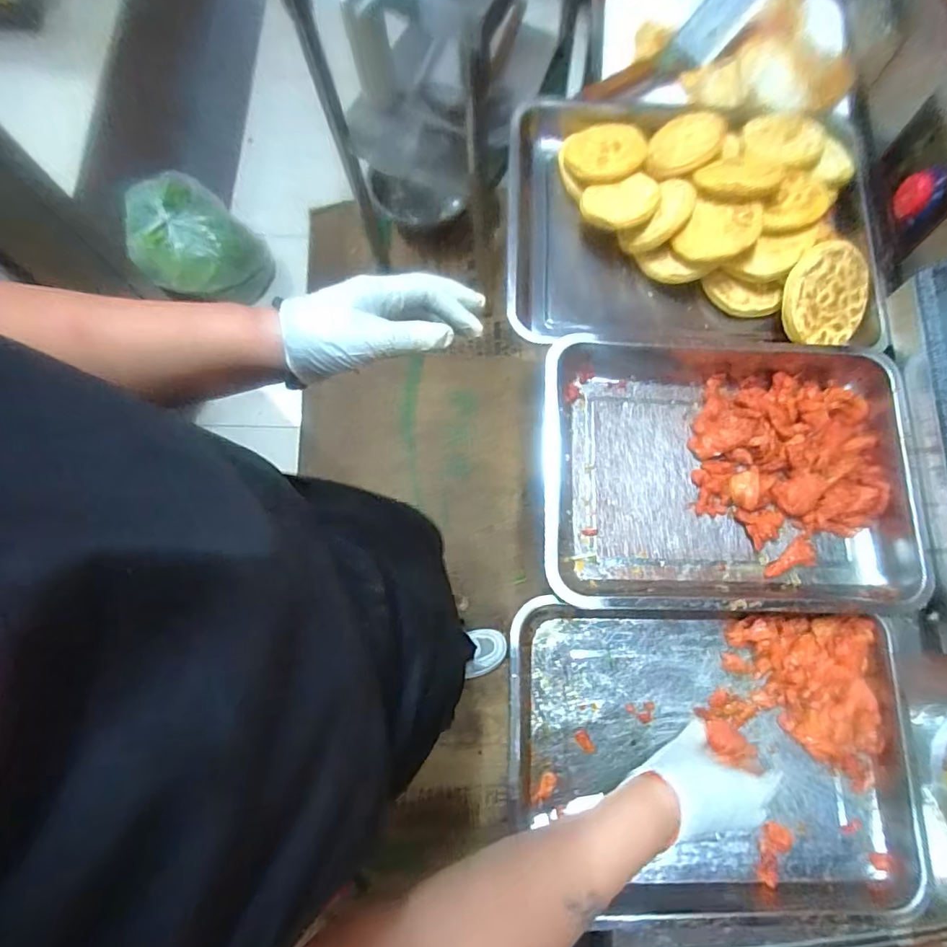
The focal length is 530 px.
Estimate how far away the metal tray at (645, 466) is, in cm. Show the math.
Edges: (542, 478), (916, 478)
True size ≈ 39.2 cm
Size in pixels = 916 − 542 = 374 px
Distance from the camera = focal length × true size ÷ size in pixels = 530 × 39.2 ÷ 374 = 55.6 cm
